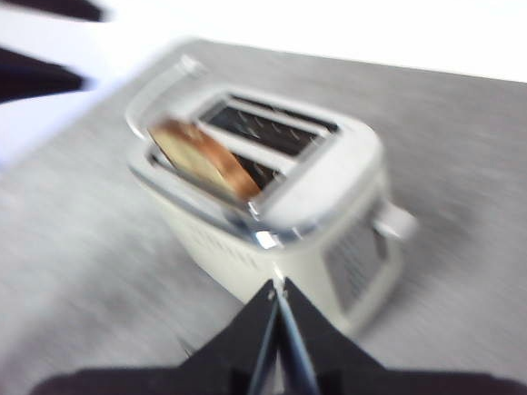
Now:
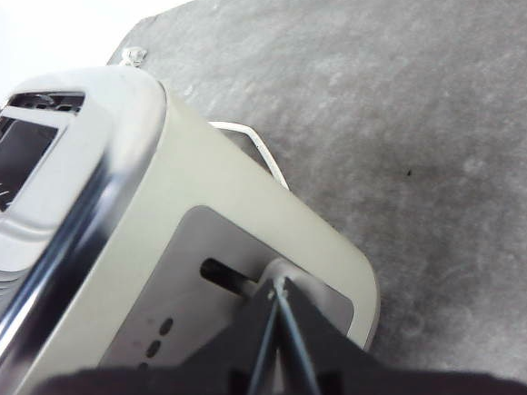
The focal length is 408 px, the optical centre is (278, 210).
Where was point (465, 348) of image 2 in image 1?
[434, 290]
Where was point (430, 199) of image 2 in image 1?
[424, 222]
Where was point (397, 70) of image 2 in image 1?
[413, 152]
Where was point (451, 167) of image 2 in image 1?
[437, 210]
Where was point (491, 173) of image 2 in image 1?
[457, 218]
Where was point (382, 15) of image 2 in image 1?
[406, 118]
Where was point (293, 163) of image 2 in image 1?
hidden
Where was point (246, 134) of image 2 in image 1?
hidden
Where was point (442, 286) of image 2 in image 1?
[426, 263]
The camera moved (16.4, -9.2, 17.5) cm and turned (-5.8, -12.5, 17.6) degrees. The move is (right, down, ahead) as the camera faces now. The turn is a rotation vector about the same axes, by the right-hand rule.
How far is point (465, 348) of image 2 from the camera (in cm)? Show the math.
Match in image 1: (434, 290)
Lens distortion: small
With the camera's turn undone = (434, 290) rotated by (5.8, 12.5, -17.6) degrees = (557, 184)
Parallax in y = 184 - 348 = -164 px
Pixels from centre = 184 - 210 = -26 px
Depth = (focal length · move down - pixels from centre · move ahead) / parallax = (408 · (-9.2) - (-26) · 17.5) / (-164) = (-3753.6 - (-455)) / (-164) = -3298.6 / (-164) = 20.1 cm
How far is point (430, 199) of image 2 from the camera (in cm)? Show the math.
Match in image 1: (424, 222)
Lens distortion: small
With the camera's turn undone = (424, 222) rotated by (5.8, 12.5, -17.6) degrees = (525, 115)
Parallax in x = 525 - 430 = 95 px
Pixels from centre = 525 - 278 = 247 px
Depth = (focal length · move right - pixels from centre · move ahead) / parallax = (408 · 16.4 - 247 · 17.5) / 95 = (6691.2 - 4322.5) / 95 = 2368.7 / 95 = 24.9 cm
